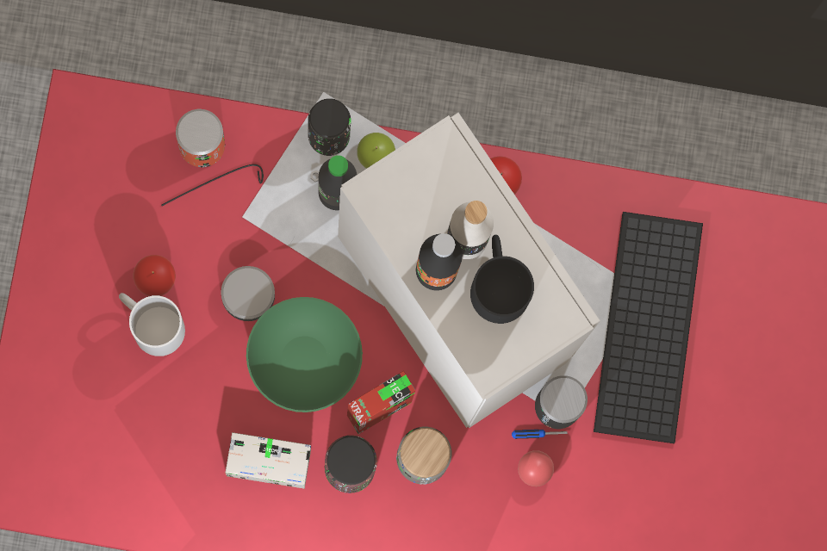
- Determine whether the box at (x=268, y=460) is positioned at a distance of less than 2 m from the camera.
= No.
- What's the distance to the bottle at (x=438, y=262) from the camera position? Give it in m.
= 3.77
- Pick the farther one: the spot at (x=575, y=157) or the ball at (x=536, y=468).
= spot at (x=575, y=157)
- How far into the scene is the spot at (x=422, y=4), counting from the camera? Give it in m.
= 5.03
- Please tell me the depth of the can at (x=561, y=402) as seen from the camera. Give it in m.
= 4.25
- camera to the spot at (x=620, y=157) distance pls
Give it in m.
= 5.25
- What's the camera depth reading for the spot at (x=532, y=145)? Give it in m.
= 5.24
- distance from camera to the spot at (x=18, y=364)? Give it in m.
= 4.34
